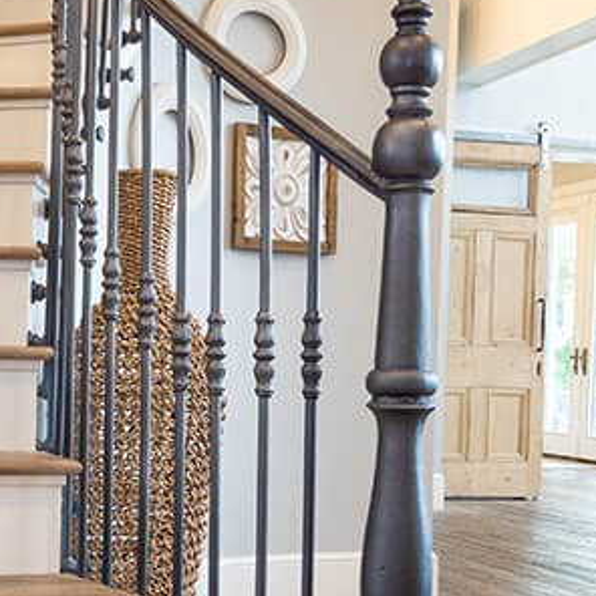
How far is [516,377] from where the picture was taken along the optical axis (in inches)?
316

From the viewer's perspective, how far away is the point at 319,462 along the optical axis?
3609mm

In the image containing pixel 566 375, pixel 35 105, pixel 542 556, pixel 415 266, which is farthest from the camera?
pixel 566 375

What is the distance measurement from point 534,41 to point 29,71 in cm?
489

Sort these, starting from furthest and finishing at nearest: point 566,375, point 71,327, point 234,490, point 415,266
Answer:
point 566,375 > point 234,490 > point 71,327 > point 415,266

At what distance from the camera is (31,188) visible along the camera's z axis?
2.47 m

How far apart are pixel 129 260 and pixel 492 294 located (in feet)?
18.0

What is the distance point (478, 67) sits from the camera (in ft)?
25.8

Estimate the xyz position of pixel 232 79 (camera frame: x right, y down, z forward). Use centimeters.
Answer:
(-9, -30, 175)

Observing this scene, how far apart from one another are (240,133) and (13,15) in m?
0.71

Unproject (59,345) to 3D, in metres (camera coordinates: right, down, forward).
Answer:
(-0.44, 0.09, 2.26)

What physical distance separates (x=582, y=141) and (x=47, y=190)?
6.20 m

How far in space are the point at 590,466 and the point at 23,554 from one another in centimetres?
951

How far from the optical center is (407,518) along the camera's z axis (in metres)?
1.51

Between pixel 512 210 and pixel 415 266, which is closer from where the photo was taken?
pixel 415 266

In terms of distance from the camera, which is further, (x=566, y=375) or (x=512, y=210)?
(x=566, y=375)

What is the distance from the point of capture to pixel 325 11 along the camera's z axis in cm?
368

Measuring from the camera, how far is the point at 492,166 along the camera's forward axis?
318 inches

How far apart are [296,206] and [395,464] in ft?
7.28

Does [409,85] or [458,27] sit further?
[458,27]

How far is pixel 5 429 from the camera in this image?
6.91 ft

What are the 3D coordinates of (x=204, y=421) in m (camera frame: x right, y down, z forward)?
(-0.20, 0.27, 2.64)

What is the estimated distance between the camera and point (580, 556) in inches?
203
